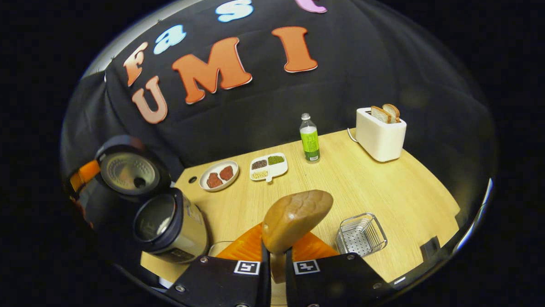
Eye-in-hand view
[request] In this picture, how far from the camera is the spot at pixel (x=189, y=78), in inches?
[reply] I'd say 21.8 in.
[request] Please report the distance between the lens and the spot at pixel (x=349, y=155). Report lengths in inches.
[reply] I'd estimate 21.7 in.
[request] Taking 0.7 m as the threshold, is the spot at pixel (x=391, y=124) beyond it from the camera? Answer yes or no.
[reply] no
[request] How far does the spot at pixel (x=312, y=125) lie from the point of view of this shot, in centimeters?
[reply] Roughly 50.4 cm.
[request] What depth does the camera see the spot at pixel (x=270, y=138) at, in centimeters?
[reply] About 79.9 cm.
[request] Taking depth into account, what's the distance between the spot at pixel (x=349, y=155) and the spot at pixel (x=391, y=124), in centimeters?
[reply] It's about 23.4 cm.
